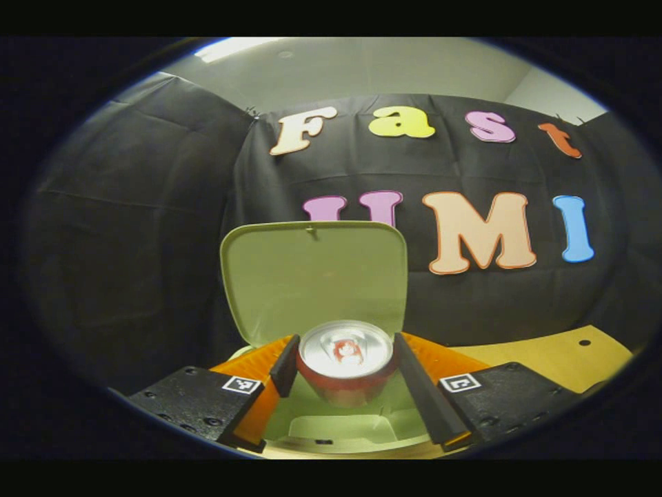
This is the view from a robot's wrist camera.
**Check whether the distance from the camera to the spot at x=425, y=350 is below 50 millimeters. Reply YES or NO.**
NO

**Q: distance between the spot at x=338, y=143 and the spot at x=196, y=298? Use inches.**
31.0 inches

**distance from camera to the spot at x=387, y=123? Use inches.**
24.5 inches

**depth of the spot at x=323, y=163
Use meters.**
0.689 meters

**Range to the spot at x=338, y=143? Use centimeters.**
67.5 centimeters

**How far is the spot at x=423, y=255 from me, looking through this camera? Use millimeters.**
573 millimeters

